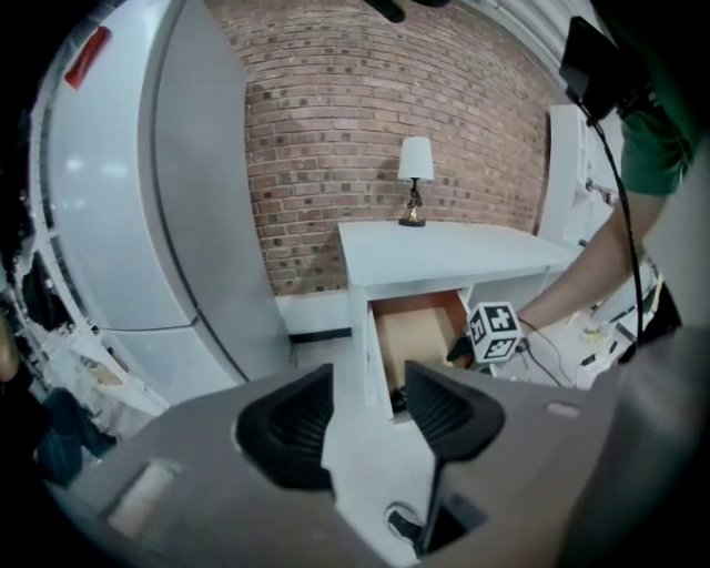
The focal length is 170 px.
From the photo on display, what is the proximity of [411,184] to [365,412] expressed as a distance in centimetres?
104.3

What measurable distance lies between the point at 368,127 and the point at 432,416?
878mm

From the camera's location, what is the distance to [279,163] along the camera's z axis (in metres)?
0.580

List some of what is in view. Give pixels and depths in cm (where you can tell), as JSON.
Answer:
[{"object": "large white cabinet", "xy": [168, 212]}, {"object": "drawer", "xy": [416, 334]}, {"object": "brick wall", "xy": [334, 123], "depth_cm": 54.7}]

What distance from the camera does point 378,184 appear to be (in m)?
0.694

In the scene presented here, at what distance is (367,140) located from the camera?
23.63 inches

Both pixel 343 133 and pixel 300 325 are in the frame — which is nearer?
pixel 343 133

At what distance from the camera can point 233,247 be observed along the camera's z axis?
0.452 meters

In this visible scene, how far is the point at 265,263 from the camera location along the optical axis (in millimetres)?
761

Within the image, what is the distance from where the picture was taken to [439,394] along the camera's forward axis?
7.1 centimetres

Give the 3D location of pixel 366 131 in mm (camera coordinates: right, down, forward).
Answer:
(27, -624, 581)

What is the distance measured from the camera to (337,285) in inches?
34.83

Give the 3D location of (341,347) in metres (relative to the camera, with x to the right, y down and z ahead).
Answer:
(-0.107, 0.389, 0.901)

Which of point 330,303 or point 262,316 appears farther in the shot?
point 330,303

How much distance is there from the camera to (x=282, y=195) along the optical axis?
642 millimetres

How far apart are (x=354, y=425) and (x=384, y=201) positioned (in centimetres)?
98.9

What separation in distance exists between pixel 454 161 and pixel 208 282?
3.588ft

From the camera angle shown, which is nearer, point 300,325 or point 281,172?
point 281,172
